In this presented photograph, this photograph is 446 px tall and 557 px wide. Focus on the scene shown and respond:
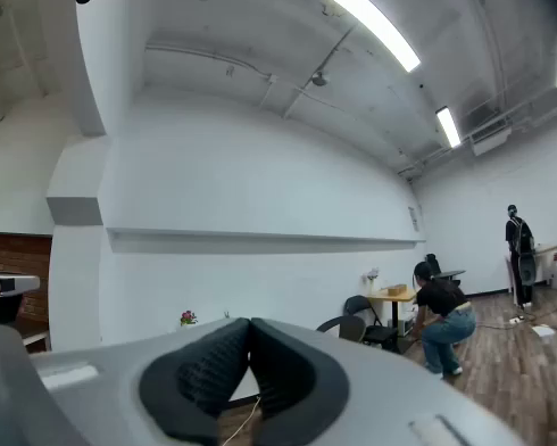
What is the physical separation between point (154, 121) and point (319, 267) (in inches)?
87.73

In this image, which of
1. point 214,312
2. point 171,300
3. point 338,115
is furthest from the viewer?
point 338,115

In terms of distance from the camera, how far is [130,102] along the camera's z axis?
3.543ft

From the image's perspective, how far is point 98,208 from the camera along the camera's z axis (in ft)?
2.349

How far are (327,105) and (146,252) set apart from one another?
2532 mm

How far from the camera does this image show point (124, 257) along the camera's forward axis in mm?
933

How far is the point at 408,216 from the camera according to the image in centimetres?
340.8

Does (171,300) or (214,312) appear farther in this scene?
(214,312)

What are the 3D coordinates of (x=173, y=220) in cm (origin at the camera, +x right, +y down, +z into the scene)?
(-74.1, -2.7, 107.3)

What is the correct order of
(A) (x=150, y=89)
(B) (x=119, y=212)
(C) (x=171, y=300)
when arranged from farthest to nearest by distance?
(A) (x=150, y=89), (C) (x=171, y=300), (B) (x=119, y=212)

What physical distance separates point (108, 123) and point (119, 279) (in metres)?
1.164

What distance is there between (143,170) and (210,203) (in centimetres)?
60.2

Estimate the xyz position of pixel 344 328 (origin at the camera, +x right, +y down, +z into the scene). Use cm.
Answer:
(69.0, 102.6, 151.4)

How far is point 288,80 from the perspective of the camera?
1648 mm

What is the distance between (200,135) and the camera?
4.596ft

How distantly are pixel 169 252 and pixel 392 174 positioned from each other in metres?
4.468

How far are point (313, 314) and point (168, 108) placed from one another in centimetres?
254.6

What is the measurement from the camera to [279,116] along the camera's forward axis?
2.083 meters

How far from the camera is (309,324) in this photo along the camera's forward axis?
1.579 meters

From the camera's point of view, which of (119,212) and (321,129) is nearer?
(119,212)

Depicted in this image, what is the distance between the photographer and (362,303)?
1.926 metres

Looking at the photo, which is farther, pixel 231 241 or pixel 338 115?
pixel 338 115

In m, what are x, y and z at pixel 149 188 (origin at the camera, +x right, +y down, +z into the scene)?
(-0.939, -0.272, 1.039)
